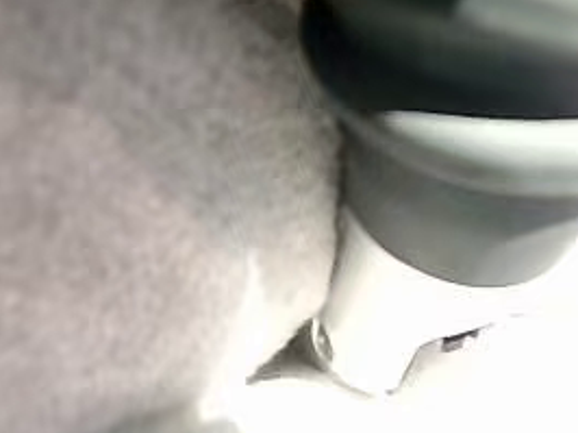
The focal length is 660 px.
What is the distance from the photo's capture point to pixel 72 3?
0.065 metres

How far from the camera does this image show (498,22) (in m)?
0.063

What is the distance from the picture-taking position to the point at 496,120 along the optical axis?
0.069m

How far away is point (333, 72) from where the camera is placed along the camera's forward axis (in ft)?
0.240

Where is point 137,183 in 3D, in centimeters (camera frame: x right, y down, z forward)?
(-1.8, -0.4, 7.8)

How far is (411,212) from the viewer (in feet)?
0.267

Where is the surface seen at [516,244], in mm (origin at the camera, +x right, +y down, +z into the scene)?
(27, 3, 81)

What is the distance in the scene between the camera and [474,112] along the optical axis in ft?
0.227

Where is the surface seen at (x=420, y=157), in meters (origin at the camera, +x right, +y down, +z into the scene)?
(0.015, -0.007, 0.075)

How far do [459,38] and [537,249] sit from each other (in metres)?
0.030

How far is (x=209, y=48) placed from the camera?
0.243 feet

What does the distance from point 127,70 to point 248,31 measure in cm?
1.5

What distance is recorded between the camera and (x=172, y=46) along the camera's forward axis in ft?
0.239

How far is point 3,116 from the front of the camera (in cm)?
6.3
